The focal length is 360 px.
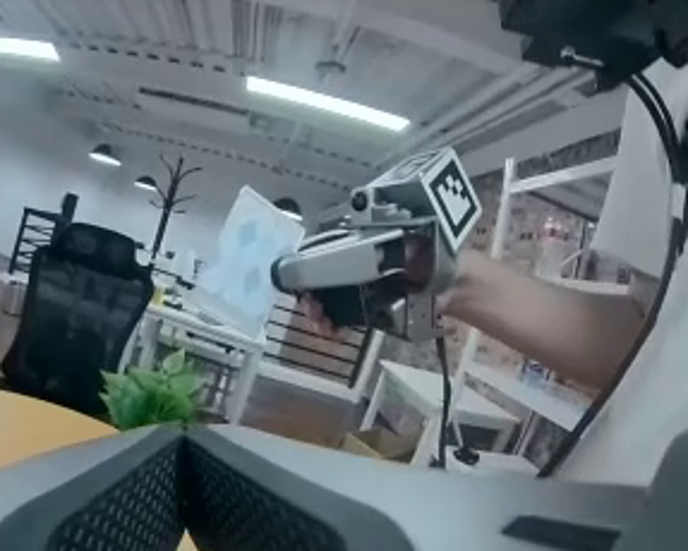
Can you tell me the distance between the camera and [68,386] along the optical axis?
1084 mm

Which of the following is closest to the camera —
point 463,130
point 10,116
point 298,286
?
point 298,286

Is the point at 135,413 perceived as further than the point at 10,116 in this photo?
No

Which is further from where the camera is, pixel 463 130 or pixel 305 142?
pixel 305 142

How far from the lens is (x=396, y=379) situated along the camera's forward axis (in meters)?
2.604

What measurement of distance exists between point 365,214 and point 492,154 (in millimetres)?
3404

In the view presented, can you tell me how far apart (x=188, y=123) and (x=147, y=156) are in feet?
2.490

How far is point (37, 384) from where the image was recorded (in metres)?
1.014

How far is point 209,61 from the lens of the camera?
10.404ft

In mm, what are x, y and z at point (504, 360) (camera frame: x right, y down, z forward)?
(1111, 574, 2620)

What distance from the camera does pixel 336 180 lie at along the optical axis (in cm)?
531.4

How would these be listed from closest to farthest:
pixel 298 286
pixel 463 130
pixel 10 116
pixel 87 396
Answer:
pixel 298 286
pixel 87 396
pixel 463 130
pixel 10 116

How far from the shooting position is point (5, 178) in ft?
12.009

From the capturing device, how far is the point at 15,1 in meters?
1.867

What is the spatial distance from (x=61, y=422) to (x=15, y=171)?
568.4 cm

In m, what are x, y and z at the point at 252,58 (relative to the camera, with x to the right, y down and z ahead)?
(-0.745, -2.120, 3.118)

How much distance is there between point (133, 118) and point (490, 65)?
434.9cm

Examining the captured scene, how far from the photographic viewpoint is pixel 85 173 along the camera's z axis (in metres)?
4.024

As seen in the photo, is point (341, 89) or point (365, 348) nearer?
point (341, 89)

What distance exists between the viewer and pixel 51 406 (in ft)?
2.132

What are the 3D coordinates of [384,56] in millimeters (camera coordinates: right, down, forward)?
(448, -1767, 2834)

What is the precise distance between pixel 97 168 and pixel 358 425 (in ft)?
15.229

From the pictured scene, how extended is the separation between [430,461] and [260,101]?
11.525ft
